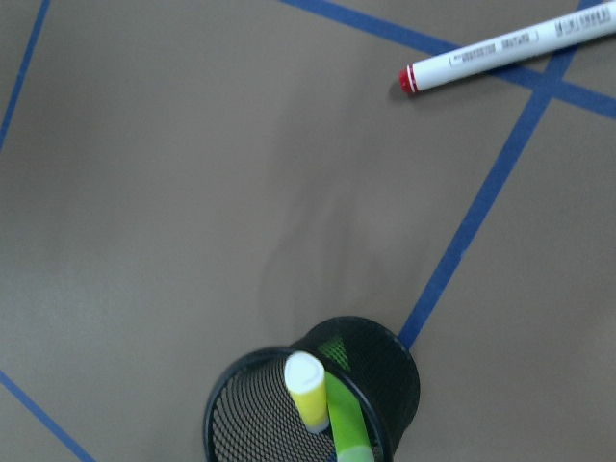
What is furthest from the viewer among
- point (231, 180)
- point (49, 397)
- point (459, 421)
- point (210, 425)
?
point (49, 397)

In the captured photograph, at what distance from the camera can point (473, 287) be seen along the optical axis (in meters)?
0.256

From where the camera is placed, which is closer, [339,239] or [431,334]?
[431,334]

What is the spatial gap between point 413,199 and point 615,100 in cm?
11.5

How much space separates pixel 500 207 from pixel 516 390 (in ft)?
0.337

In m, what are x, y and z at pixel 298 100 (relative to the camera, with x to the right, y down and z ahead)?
(-0.006, -0.086, 0.296)

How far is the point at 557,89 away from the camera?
0.786 ft

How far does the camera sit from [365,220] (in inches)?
11.00

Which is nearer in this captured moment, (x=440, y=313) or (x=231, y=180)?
(x=440, y=313)

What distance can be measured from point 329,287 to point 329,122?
0.350 feet

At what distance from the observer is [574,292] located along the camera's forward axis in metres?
0.237

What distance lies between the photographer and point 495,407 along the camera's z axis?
9.92 inches

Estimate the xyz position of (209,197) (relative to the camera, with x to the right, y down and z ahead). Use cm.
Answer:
(-7.2, -2.3, 32.3)

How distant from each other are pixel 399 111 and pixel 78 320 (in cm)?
30.8

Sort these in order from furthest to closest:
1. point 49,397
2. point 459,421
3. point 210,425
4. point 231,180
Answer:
1. point 49,397
2. point 231,180
3. point 459,421
4. point 210,425

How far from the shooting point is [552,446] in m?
0.241

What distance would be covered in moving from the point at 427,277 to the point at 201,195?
0.170 m

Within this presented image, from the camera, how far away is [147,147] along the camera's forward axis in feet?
1.128

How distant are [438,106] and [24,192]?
359mm

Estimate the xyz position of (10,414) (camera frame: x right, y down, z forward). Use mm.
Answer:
(-275, 171, 407)

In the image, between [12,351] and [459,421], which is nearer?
[459,421]

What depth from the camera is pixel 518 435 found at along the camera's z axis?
24.8cm

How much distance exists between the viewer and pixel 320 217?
29.1cm
